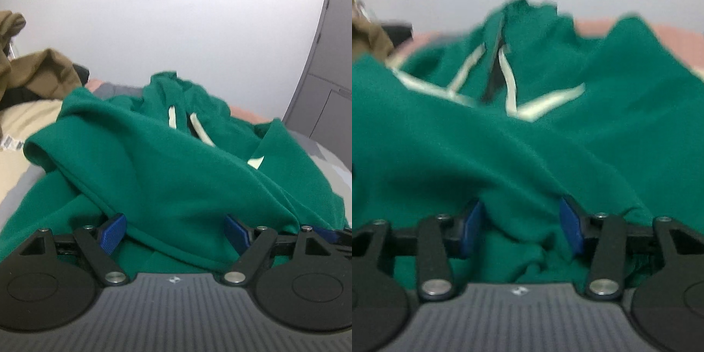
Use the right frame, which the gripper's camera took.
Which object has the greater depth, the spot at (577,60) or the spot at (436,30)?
The spot at (436,30) is further.
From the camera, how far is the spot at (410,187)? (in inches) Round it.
The depth is 6 inches.
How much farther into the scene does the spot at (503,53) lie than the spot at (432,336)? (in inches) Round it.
Around 12 inches, I think.
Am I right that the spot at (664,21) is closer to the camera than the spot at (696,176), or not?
no
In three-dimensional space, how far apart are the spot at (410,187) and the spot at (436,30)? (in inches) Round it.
Looks like 63 inches.
